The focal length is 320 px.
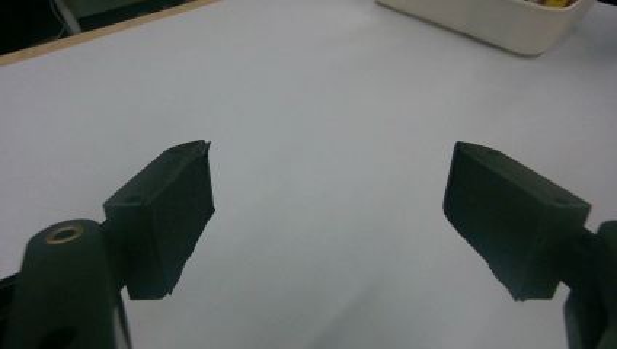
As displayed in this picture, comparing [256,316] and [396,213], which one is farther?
[396,213]

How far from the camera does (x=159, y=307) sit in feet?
0.508

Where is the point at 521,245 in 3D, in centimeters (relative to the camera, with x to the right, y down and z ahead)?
(5.1, 1.7, 7.5)

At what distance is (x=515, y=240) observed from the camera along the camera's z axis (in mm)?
77

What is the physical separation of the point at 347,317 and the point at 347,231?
49 mm

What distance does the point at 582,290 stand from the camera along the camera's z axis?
2.52 inches

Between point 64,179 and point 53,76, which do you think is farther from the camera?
point 53,76

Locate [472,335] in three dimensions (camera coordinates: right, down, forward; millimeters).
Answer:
(77, 76, 148)

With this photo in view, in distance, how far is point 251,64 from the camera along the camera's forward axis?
31.0 centimetres

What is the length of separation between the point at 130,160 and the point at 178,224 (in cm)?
16.9

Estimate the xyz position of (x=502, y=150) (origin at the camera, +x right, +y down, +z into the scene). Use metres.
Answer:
(0.144, -0.018, 0.233)

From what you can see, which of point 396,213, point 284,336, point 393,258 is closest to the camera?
point 284,336

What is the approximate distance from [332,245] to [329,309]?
0.036 metres

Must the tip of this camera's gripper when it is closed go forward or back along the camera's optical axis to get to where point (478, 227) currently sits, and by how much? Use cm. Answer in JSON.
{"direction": "back", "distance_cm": 1.8}

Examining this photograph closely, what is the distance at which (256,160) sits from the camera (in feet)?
0.731

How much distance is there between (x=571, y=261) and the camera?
0.069m

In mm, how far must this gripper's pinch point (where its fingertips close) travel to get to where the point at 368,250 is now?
89

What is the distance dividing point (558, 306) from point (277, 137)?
7.67 inches

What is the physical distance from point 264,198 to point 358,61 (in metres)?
0.190

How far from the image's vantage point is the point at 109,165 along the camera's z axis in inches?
8.59

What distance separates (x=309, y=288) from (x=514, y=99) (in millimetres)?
248

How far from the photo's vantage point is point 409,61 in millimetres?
318

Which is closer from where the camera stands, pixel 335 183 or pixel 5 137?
pixel 335 183

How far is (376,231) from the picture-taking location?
186mm

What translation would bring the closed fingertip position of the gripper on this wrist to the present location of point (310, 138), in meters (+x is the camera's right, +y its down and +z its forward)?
(-0.003, -0.023, 0.131)

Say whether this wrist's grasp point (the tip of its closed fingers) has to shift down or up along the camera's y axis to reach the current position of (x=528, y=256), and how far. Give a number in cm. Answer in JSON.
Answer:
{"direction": "down", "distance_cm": 2.4}

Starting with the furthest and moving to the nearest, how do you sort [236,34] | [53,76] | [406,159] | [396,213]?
1. [236,34]
2. [53,76]
3. [406,159]
4. [396,213]
